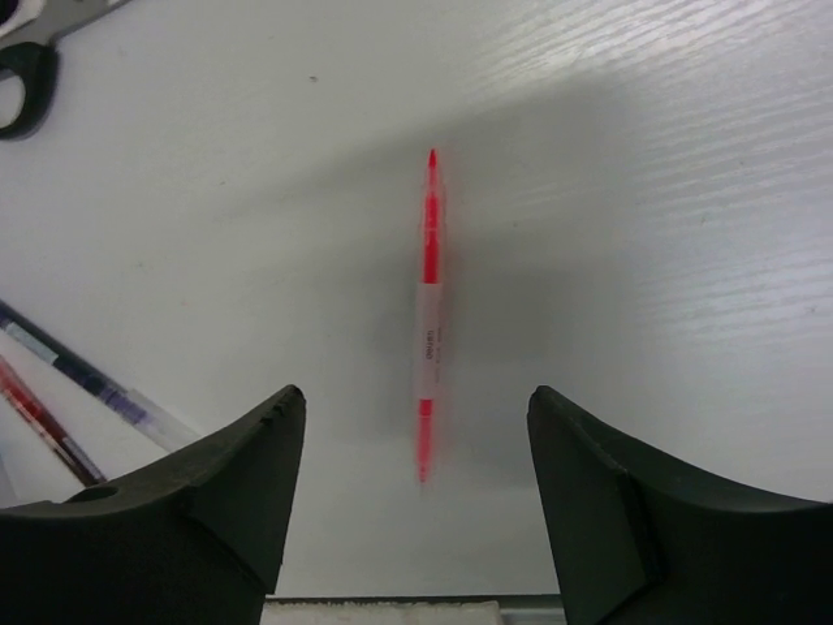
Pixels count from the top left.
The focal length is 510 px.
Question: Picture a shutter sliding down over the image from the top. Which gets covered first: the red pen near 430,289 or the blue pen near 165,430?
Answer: the red pen

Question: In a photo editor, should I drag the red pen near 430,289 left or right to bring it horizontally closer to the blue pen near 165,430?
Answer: left

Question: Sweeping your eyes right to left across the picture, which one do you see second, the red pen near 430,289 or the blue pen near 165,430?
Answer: the blue pen

